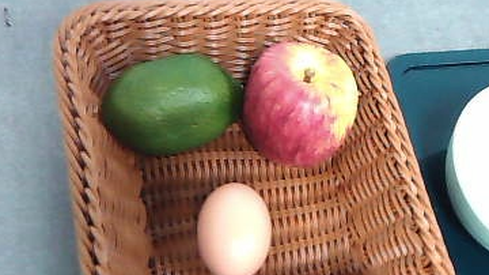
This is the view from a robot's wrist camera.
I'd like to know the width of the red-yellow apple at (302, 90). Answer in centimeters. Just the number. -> 6.7
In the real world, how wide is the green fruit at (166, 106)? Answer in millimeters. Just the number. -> 54
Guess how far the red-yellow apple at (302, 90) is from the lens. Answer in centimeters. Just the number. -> 35.9
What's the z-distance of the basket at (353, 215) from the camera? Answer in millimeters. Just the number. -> 411
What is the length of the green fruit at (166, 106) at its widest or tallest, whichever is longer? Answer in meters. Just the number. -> 0.083
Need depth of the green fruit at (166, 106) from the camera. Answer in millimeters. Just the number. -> 354
